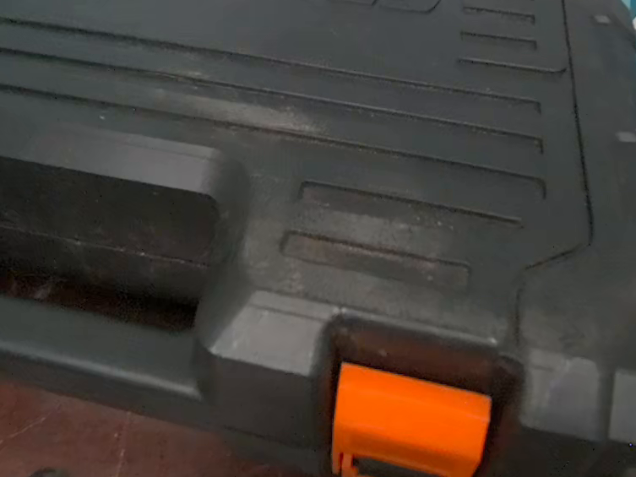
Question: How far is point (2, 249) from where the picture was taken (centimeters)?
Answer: ~20.9 cm

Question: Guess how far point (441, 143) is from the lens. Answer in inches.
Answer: ~6.7 in

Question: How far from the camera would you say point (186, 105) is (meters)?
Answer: ~0.180 m

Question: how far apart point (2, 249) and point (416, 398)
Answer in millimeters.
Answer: ~156 mm

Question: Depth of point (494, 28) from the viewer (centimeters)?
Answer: ~20.9 cm

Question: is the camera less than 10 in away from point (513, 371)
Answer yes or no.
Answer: yes

